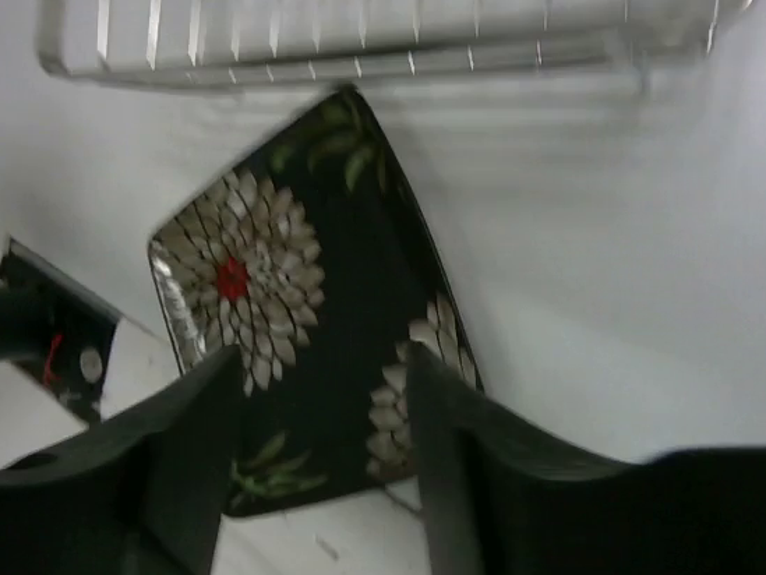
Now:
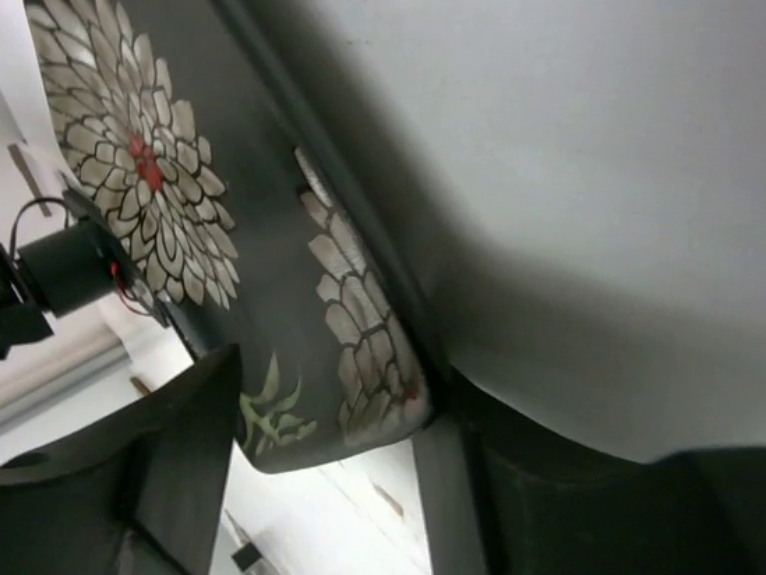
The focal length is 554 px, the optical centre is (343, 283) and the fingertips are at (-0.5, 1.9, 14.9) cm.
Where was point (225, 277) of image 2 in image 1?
[263, 372]
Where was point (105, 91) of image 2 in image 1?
[232, 230]
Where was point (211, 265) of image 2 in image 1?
[251, 361]
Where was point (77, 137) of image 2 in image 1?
[175, 242]
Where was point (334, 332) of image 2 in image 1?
[374, 423]
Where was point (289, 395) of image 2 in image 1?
[289, 461]
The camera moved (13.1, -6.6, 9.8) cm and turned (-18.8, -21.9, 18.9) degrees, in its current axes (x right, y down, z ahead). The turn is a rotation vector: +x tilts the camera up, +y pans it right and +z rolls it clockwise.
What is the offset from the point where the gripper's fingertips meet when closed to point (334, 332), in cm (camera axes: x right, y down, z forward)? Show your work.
Match in image 1: (374, 423)
Lens distortion: small
With the camera's turn undone = (374, 423) rotated by (18.8, 21.9, -18.9) degrees = (615, 188)
Shift in x = 615 - 334 = 281 px
Pixels from centre = 615 - 343 = 272 px
Depth = (focal length * move right - pixels from centre * move ahead) / shift = (554 * 13.1 - 272 * 9.8) / 281 = (7257.4 - 2665.6) / 281 = 4591.8 / 281 = 16.3 cm
Right of the camera = (x - centre x) * depth / focal length = (334 - 343) * 16.3 / 554 = -0.3 cm
Down from the camera = (y - centre y) * depth / focal length = (332 - 283) * 16.3 / 554 = 1.4 cm
Offset = (right, down, depth) - fingertips = (-0.3, 1.4, 16.3) - (-0.5, 1.9, 14.9) = (0.2, -0.5, 1.4) cm
Between the fingers? maybe
